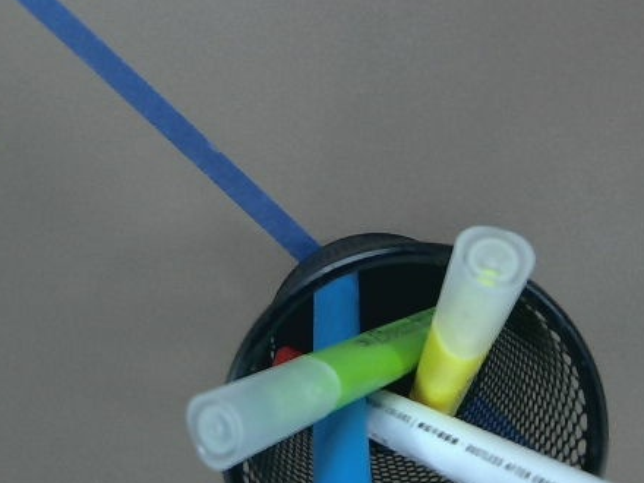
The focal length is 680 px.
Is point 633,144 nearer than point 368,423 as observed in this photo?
No

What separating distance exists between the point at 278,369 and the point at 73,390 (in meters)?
0.127

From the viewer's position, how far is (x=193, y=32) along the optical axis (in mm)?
245

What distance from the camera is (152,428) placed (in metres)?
0.254

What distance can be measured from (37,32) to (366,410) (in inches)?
6.99

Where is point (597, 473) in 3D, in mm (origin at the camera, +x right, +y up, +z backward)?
(67, -57, -166)

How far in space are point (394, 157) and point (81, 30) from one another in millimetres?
124

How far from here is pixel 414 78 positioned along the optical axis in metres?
0.248

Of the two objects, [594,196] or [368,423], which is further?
[594,196]

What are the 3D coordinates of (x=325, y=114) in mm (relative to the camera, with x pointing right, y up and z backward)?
(1, 47, -248)

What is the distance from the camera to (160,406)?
25.3 centimetres

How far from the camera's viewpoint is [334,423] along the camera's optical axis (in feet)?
0.598

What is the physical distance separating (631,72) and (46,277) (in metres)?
0.229

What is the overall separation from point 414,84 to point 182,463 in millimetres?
166

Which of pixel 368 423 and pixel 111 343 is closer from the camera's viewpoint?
pixel 368 423

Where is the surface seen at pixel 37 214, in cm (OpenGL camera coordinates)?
(-10.5, 1.0, -24.8)

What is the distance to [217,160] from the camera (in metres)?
0.248

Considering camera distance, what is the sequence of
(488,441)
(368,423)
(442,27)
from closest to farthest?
(488,441) < (368,423) < (442,27)

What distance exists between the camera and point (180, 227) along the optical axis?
0.249 m

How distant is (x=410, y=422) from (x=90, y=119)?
157 millimetres

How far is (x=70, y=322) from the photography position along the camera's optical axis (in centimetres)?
25.1

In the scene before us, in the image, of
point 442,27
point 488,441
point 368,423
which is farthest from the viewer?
point 442,27

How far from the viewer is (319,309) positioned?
217 mm
